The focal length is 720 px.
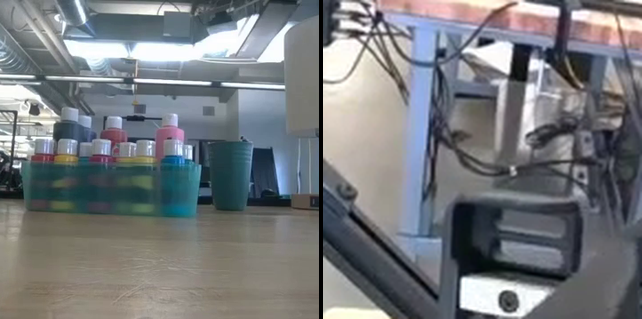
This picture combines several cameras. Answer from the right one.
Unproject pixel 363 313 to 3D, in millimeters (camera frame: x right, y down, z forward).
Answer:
(-87, 120, 594)

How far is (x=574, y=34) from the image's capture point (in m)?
1.570

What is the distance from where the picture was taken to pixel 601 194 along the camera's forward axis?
85.79 inches

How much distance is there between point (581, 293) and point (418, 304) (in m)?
0.293

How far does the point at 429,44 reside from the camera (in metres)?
1.612

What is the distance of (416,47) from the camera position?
1.617m

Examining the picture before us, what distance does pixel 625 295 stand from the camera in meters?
0.085

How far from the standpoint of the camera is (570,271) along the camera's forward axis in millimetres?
202

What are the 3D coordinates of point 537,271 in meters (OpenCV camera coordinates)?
(0.016, 0.032, 0.206)

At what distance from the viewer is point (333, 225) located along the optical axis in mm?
355

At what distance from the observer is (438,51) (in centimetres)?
163.7

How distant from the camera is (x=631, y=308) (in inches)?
3.51

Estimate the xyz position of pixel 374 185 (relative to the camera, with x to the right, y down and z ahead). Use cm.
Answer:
(-30.8, 8.0, 231.3)
